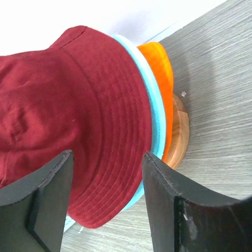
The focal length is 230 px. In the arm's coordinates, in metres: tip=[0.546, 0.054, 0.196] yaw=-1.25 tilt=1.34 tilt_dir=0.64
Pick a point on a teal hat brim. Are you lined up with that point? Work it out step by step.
Teal hat brim: at (158, 120)
Going straight down, the gripper lands at: (233, 173)
Offset right in the picture ≈ -0.022 m
Offset up in the picture ≈ 0.048 m
Picture right, in the arm's axes = (cos(yaw), sin(yaw)) = (cos(-1.25), sin(-1.25)) = (0.315, -0.949)
Picture up, in the arm's axes = (-sin(yaw), cos(yaw)) = (0.949, 0.315)
Move = offset right × picture right + offset up × picture up = -0.022 × (0.315, -0.949) + 0.048 × (0.949, 0.315) = (0.039, 0.036) m
Goal = tip + move = (0.546, 0.054) + (0.039, 0.036) = (0.585, 0.090) m
Distance to move = √(0.039² + 0.036²) = 0.053 m
Lined up (within 0.02 m)? 0.053 ≥ 0.02, so no
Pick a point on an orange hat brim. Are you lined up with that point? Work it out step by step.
Orange hat brim: at (158, 63)
Going straight down, the gripper lands at: (233, 173)
Offset right in the picture ≈ -0.024 m
Offset up in the picture ≈ 0.122 m
Picture right, in the arm's axes = (cos(yaw), sin(yaw)) = (cos(-1.25), sin(-1.25)) = (0.315, -0.949)
Picture up, in the arm's axes = (-sin(yaw), cos(yaw)) = (0.949, 0.315)
Move = offset right × picture right + offset up × picture up = -0.024 × (0.315, -0.949) + 0.122 × (0.949, 0.315) = (0.108, 0.061) m
Goal = tip + move = (0.546, 0.054) + (0.108, 0.061) = (0.654, 0.115) m
Distance to move = √(0.108² + 0.061²) = 0.124 m
Lined up (within 0.02 m)? 0.124 ≥ 0.02, so no
